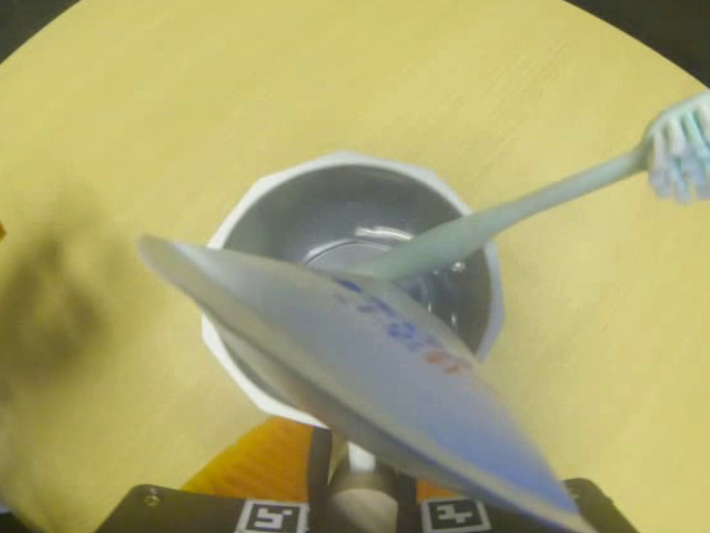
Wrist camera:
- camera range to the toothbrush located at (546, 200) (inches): 3.1
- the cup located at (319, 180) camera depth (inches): 4.8
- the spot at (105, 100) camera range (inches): 11.4
